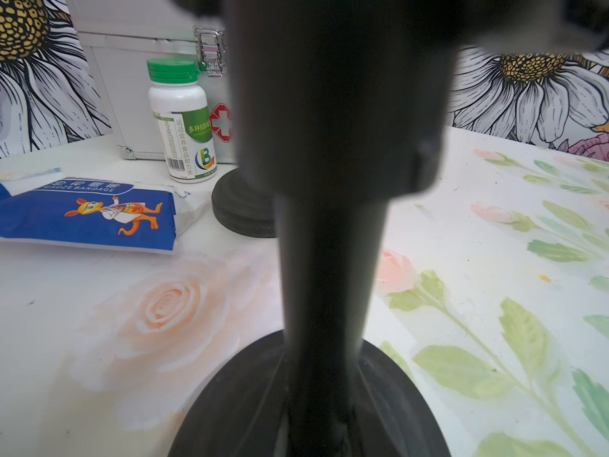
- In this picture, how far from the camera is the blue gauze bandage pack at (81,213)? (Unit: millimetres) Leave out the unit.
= 186
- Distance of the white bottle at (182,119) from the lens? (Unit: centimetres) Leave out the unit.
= 25.1
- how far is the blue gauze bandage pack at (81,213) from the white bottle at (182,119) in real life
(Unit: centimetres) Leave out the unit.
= 11.6
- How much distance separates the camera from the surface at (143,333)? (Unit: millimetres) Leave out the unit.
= 157
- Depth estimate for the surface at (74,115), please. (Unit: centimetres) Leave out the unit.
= 39.7
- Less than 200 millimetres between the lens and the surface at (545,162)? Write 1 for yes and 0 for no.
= 0
